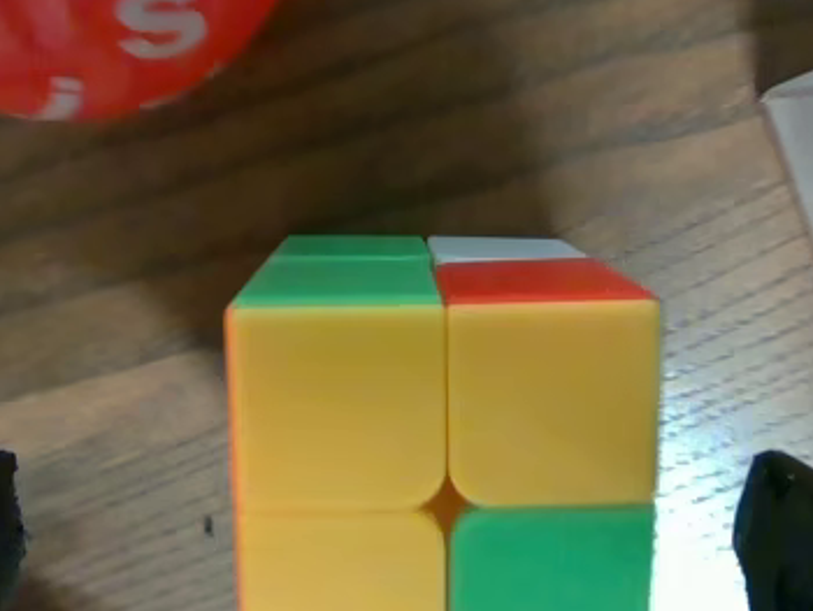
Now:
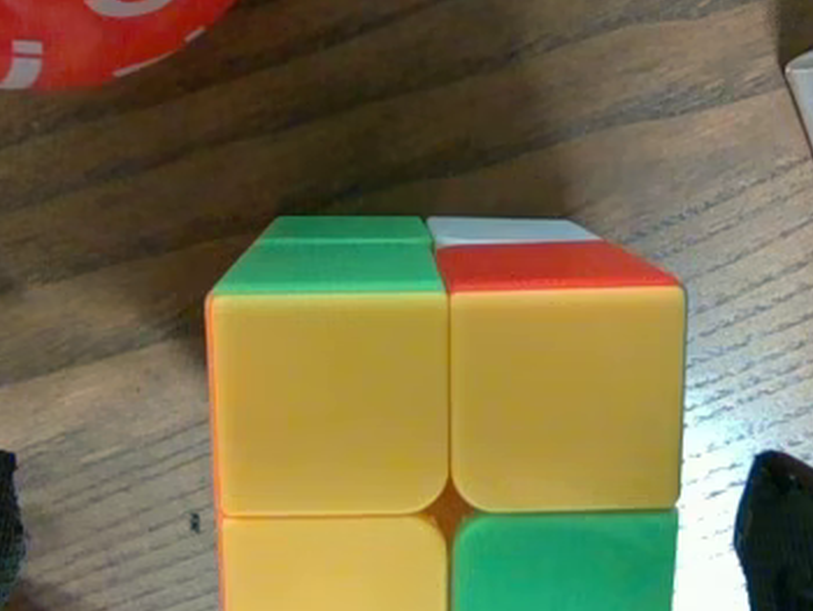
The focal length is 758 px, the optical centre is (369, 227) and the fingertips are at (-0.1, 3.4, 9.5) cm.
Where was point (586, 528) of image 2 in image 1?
[573, 523]
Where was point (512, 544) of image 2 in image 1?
[505, 539]
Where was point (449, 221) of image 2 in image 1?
[448, 240]
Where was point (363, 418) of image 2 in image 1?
[368, 420]
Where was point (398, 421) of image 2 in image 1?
[399, 424]
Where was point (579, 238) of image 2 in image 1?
[569, 256]
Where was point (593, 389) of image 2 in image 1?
[576, 392]
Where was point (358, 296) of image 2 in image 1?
[365, 308]
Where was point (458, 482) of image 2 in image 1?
[456, 479]
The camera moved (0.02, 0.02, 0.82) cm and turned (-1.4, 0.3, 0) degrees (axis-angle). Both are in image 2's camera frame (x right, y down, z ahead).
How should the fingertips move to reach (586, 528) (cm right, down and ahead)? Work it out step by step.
In image 1: (573, 523)
Lens distortion: small
Without the rotation = (573, 523) rotated by (1.4, -0.3, 0) degrees = (567, 501)
Parallax in y = 501 − 528 = -27 px
Pixels from centre = 501 − 227 = 274 px
Depth = (focal length × move down − pixels from centre × move ahead) / parallax = (758 × 0.02 − 274 × 0.82) / (-27) = (15.16 − 224.68) / (-27) = -209.52 / (-27) = 7.8 cm
Right of the camera = (x − centre x) × depth / focal length = (586 − 369) × 7.8 / 758 = 2.2 cm
Down from the camera = (y − centre y) × depth / focal length = (528 − 227) × 7.8 / 758 = 3.1 cm
Offset = (right, down, depth) − fingertips = (2.2, 3.1, 7.8) − (-0.1, 3.4, 9.5) = (2.3, -0.3, -1.7) cm
Between the fingers? maybe
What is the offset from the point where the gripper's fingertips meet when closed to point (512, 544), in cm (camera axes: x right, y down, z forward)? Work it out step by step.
In image 1: (505, 539)
Lens distortion: small
Without the rotation = (505, 539) rotated by (1.4, -0.3, 0) degrees = (500, 517)
Parallax in y = 517 − 544 = -27 px
Pixels from centre = 517 − 227 = 290 px
Depth = (focal length × move down − pixels from centre × move ahead) / parallax = (758 × 0.02 − 290 × 0.82) / (-27) = (15.16 − 237.8) / (-27) = -222.64 / (-27) = 8.2 cm
Right of the camera = (x − centre x) × depth / focal length = (512 − 369) × 8.2 / 758 = 1.5 cm
Down from the camera = (y − centre y) × depth / focal length = (544 − 227) × 8.2 / 758 = 3.4 cm
Offset = (right, down, depth) − fingertips = (1.5, 3.4, 8.2) − (-0.1, 3.4, 9.5) = (1.6, 0.0, -1.3) cm
Between the fingers? yes
